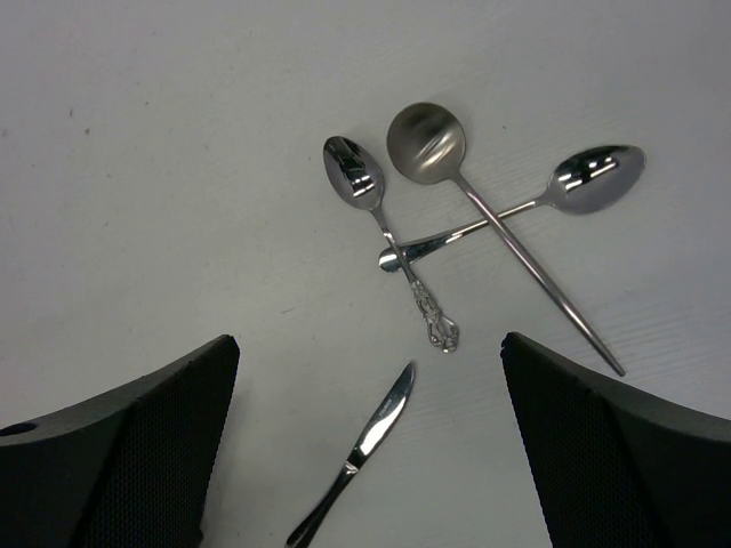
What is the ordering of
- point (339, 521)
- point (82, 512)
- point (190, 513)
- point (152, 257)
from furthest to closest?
1. point (152, 257)
2. point (339, 521)
3. point (190, 513)
4. point (82, 512)

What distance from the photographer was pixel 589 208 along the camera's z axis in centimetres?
26.2

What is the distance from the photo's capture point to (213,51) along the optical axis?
0.352 meters

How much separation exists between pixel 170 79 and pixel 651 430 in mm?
411

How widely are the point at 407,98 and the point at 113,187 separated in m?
0.270

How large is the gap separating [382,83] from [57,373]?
0.401 meters

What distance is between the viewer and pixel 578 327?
0.275m

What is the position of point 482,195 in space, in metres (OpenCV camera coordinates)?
(0.070, -0.055, 0.292)

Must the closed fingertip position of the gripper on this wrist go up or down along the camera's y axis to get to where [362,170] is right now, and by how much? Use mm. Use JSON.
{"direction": "up", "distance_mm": 91}

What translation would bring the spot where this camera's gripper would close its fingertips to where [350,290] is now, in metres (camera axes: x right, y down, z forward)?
(-0.016, -0.011, 0.176)

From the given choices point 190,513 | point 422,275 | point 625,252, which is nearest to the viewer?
point 190,513

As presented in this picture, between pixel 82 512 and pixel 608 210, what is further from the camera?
pixel 608 210

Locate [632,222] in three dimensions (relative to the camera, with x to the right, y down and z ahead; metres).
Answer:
(0.153, -0.035, 0.265)

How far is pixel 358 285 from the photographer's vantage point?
1.060ft

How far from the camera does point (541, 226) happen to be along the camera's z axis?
0.923 ft

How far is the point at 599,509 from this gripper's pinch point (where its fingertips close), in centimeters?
8.1

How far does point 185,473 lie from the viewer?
108mm

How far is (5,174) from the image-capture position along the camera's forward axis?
43.5cm

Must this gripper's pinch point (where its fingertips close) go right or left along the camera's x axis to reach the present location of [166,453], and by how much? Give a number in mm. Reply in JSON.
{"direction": "left", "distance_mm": 45}

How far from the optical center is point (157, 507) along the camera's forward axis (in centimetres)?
9.4

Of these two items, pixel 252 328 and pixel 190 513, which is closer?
pixel 190 513

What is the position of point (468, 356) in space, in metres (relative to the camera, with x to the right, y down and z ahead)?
(0.063, 0.051, 0.300)

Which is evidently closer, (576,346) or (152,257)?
(576,346)

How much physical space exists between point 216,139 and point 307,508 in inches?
11.73

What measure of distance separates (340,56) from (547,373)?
0.932ft

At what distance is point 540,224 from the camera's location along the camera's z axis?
11.07 inches

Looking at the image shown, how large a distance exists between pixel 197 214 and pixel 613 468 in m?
0.351
